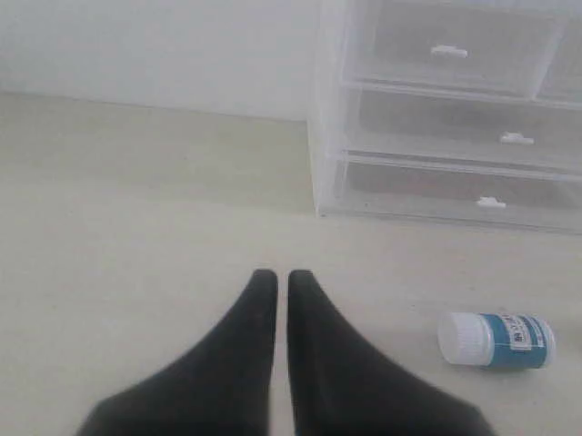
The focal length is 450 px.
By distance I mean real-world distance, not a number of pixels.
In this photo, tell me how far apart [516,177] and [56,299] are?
435 millimetres

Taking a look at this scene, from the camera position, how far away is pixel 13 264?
15.18 inches

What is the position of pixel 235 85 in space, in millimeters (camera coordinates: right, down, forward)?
(-80, -165, 657)

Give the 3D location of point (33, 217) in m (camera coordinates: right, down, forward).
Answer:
(-0.251, 0.019, 0.442)

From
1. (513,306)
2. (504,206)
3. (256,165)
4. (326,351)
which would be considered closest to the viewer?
(326,351)

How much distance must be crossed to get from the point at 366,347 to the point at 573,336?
14.87 inches

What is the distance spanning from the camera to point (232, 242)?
435 millimetres

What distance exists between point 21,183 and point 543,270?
548mm

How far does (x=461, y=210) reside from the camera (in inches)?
18.89

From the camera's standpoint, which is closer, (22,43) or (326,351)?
(326,351)

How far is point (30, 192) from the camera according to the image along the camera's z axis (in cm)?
47.8

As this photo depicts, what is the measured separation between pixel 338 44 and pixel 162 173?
0.262 metres

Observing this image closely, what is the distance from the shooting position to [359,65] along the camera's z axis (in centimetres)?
38.9

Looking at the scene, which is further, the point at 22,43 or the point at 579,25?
the point at 22,43

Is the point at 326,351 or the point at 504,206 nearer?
the point at 326,351

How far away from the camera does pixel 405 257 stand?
17.21 inches

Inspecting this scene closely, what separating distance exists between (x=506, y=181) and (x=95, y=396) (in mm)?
409

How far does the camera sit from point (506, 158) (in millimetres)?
442

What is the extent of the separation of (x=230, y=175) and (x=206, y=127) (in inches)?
5.68

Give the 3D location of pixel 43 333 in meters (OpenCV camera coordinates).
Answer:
(-0.179, 0.099, 0.328)

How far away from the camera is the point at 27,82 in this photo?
2.202ft

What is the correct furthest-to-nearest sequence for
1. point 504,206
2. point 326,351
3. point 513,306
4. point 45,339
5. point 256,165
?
point 256,165 > point 504,206 > point 513,306 > point 45,339 > point 326,351

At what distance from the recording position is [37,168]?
20.46 inches
